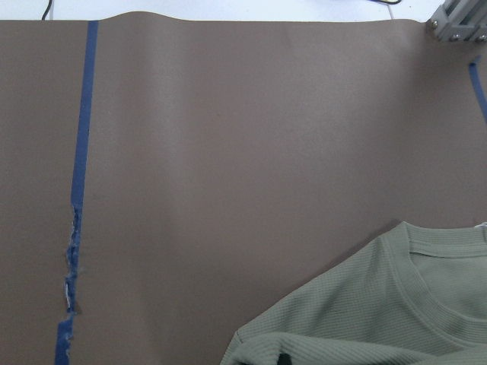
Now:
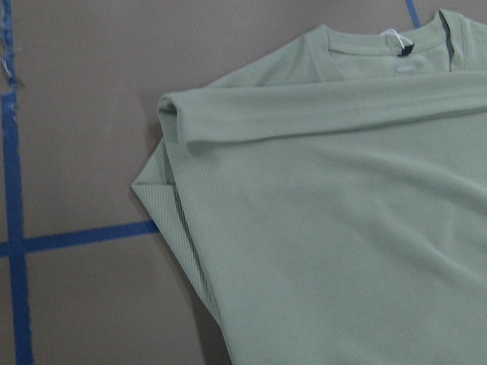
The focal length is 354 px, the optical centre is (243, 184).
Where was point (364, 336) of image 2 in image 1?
out of view
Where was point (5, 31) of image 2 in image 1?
[72, 248]
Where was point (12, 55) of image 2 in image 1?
[75, 276]
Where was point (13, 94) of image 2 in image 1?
[70, 322]
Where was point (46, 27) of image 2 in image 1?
[111, 243]
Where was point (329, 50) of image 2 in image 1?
[411, 253]
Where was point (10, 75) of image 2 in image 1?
[69, 301]
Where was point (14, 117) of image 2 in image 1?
[67, 350]
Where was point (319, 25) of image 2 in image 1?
[397, 222]
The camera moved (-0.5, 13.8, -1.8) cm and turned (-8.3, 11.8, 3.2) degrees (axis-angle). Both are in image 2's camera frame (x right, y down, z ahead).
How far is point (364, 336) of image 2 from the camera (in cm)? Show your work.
Match in image 1: out of view, so can't triangulate
Depth by eye ≈ 27.9 cm
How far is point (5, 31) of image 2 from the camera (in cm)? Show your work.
Match in image 1: (72, 248)
Lens distortion: small
Without the rotation = (72, 248) rotated by (8.3, -11.8, -3.2) degrees = (-22, 214)
Shift in y = 214 - 31 = 183 px
Pixels from centre = 214 - 184 = 30 px
Depth = (focal length · move down - pixels from centre · move ahead) / shift = (354 · 13.8 - 30 · (-1.8)) / 183 = (4885.2 - (-54)) / 183 = 4939.2 / 183 = 27.0 cm
